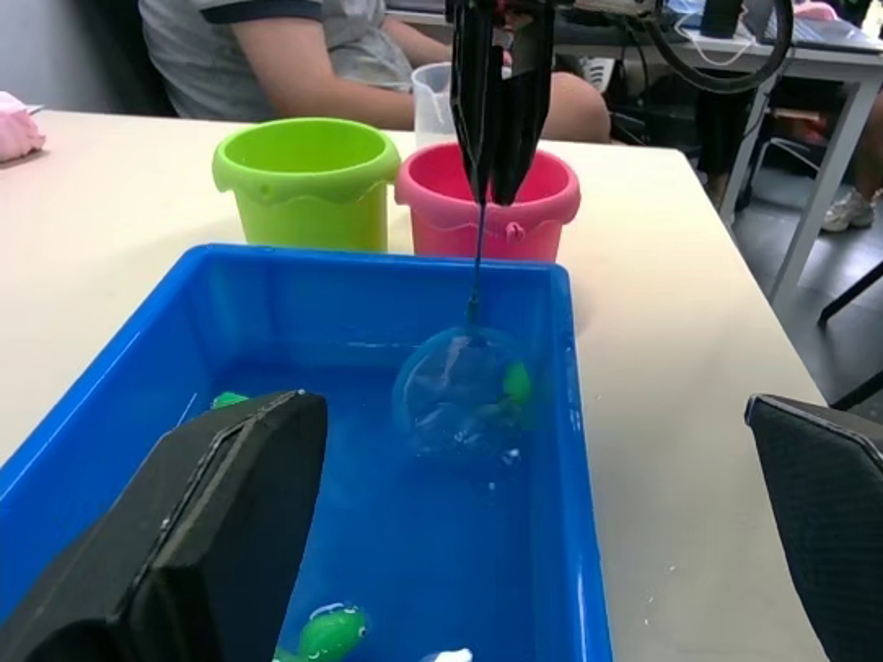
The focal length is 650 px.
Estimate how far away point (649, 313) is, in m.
0.461
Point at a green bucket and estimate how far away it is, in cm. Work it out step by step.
Position in the image: (307, 178)
Opposite edges: (214, 174), (386, 190)
Apparent size = sqrt((386 - 214)**2 + (190 - 174)**2) = 173 px
True size ~ 10.7 cm
Depth = focal length * true size / apparent size = 650 * 10.7 / 173 = 40.2 cm
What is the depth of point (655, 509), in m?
0.299
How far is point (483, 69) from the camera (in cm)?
25.4
